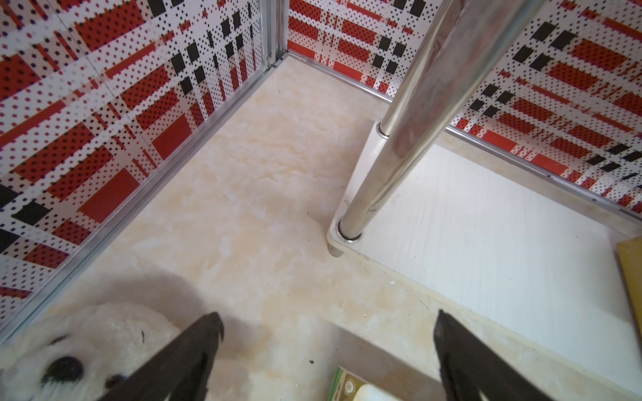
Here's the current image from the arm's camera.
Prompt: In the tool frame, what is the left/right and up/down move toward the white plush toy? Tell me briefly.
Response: 165 millimeters left and 64 millimeters down, then it's aligned.

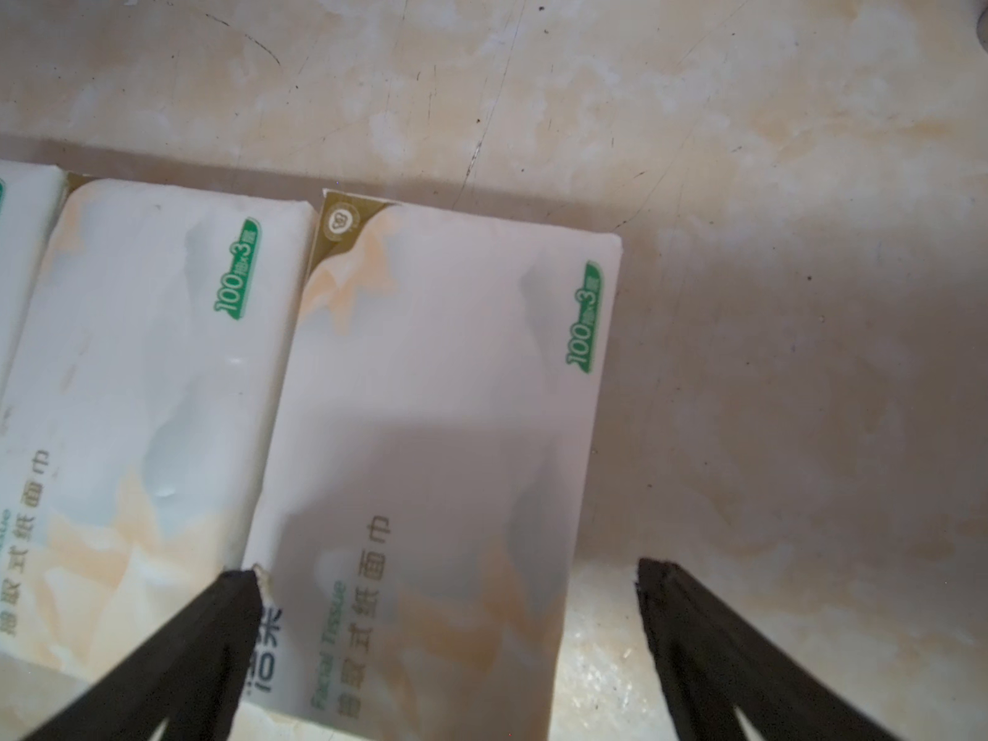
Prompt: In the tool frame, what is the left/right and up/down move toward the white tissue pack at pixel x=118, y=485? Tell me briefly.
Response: 91 millimeters left and 9 millimeters up, then it's aligned.

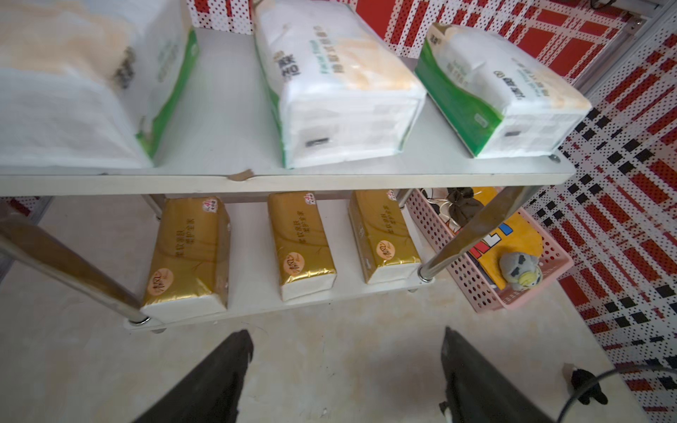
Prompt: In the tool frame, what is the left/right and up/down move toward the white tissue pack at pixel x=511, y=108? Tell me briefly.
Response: 122 millimeters right and 71 millimeters up, then it's aligned.

